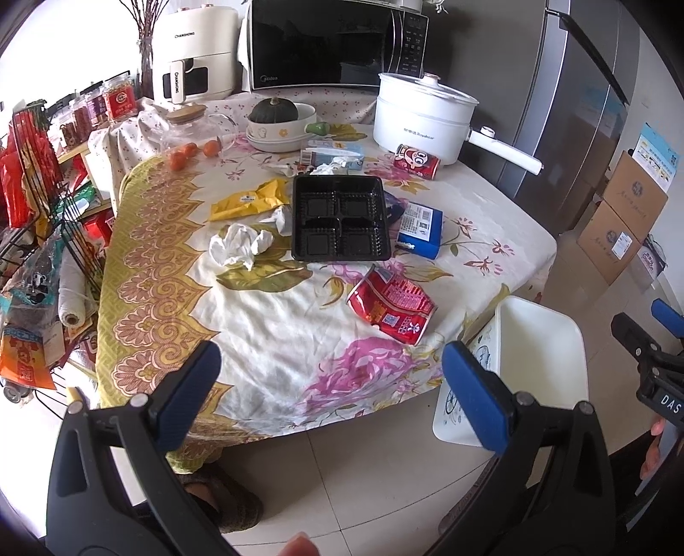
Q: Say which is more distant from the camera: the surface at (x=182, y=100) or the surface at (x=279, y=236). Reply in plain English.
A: Depth comparison of the surface at (x=182, y=100) and the surface at (x=279, y=236): the farther is the surface at (x=182, y=100).
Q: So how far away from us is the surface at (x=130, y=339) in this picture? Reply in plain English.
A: The surface at (x=130, y=339) has a depth from the camera of 22.1 cm.
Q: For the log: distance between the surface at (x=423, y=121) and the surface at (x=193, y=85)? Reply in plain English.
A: Measured in 3D, the distance from the surface at (x=423, y=121) to the surface at (x=193, y=85) is 55.6 cm.
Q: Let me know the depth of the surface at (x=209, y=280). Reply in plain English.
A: The image puts the surface at (x=209, y=280) at a depth of 28.7 cm.
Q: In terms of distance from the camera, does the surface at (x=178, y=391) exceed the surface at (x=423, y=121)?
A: No
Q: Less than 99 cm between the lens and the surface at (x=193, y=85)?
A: Yes
